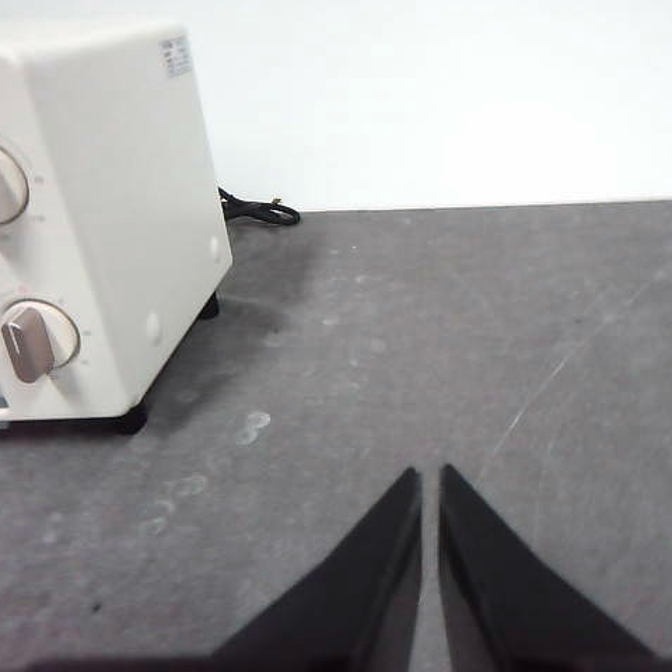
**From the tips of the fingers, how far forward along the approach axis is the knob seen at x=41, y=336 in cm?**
17cm

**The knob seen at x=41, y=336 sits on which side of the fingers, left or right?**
left

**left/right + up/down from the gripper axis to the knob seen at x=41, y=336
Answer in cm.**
18cm left and 4cm down

